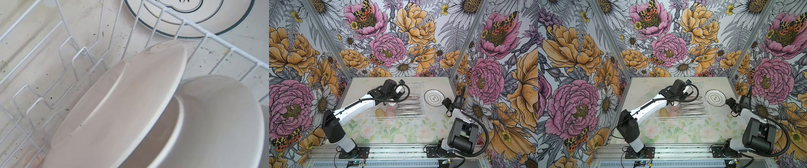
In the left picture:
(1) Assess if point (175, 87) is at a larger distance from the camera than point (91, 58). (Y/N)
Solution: N
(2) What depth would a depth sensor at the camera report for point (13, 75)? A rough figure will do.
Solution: 0.33 m.
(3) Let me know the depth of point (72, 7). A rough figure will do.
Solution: Depth: 0.39 m.
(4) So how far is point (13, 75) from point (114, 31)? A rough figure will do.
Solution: 0.18 m
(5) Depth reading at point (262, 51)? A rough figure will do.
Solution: I'd say 0.40 m.
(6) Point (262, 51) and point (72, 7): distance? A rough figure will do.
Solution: About 0.30 m, straight-line.
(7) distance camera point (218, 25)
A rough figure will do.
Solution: 0.40 m, roughly.
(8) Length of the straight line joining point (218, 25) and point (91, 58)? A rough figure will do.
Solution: My estimate is 0.20 m.
